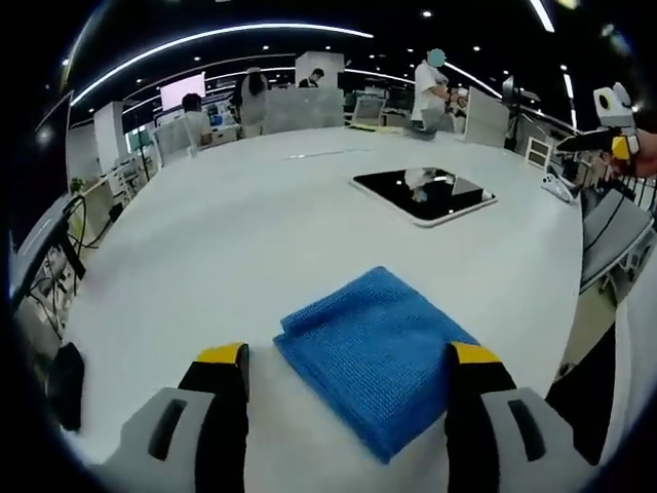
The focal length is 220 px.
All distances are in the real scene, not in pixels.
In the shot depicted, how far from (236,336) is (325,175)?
1.029 ft

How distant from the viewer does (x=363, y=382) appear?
0.318 feet

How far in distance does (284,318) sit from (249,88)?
2480 mm

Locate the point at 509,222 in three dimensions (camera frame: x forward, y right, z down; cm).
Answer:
(25.7, 25.9, -4.4)

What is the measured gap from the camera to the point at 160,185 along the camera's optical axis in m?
0.429

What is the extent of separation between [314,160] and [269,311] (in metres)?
0.390

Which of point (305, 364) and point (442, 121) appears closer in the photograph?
point (305, 364)

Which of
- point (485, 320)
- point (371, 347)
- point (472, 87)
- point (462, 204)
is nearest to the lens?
point (371, 347)

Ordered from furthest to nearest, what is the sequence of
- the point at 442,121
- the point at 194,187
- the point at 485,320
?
the point at 442,121
the point at 194,187
the point at 485,320

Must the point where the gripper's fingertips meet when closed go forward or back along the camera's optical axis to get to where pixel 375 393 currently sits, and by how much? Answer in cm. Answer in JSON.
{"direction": "back", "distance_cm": 3.2}

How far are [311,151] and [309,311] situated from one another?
50.6 cm

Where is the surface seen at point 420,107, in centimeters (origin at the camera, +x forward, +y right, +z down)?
(138.4, 64.0, -116.1)

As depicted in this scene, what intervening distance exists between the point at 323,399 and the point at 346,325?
0.154 ft

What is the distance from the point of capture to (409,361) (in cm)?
10.5

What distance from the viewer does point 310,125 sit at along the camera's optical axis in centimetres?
105.6

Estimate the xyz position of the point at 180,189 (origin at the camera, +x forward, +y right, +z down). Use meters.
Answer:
(0.371, -0.360, -0.138)

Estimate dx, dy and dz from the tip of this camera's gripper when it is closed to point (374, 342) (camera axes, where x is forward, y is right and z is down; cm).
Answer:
(-0.8, 2.2, 0.2)

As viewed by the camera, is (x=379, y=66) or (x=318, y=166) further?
(x=379, y=66)

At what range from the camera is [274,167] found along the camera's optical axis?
0.418 m

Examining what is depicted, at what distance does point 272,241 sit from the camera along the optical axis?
0.695ft

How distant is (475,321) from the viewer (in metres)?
0.134

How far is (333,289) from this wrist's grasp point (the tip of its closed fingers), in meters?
0.045

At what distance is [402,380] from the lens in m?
0.096

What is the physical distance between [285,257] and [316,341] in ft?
0.315

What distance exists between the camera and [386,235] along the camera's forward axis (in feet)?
0.720

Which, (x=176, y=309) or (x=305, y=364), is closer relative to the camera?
(x=305, y=364)

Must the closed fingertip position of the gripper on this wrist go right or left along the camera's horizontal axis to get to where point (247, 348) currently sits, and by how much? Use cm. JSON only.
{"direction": "left", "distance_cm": 5.5}
